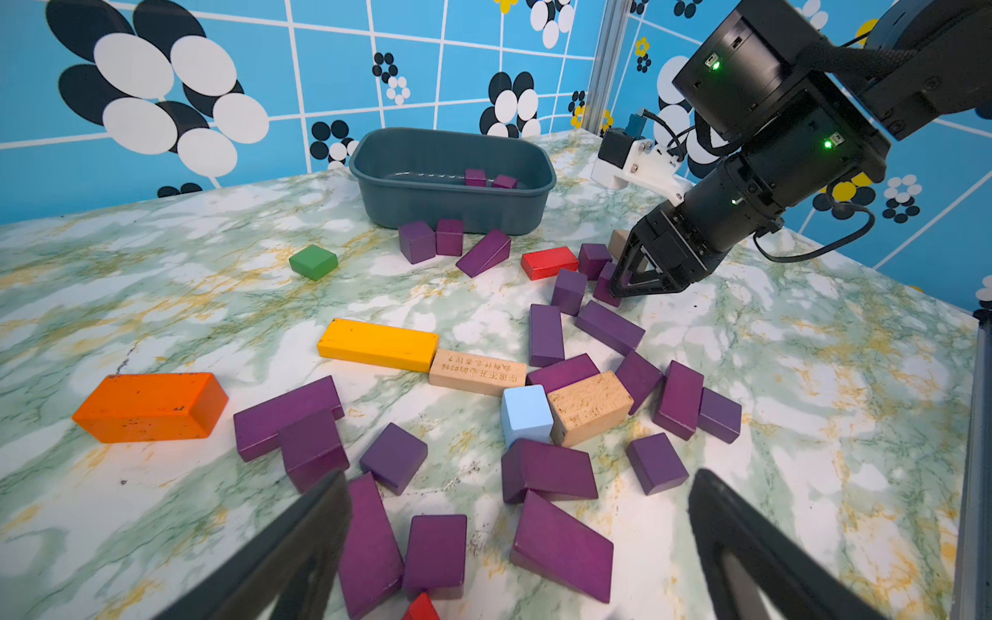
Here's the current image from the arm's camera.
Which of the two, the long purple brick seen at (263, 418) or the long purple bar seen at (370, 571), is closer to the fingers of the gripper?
The long purple bar.
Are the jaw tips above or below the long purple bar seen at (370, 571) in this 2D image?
Above.
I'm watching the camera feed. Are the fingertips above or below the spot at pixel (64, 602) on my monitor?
Above.
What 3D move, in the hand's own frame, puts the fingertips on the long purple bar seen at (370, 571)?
Left 74 millimetres; down 115 millimetres; forward 37 millimetres.
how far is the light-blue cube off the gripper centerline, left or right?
Right 9 millimetres.
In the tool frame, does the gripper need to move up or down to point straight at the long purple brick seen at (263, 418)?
Down.
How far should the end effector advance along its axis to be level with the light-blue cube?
116 millimetres.
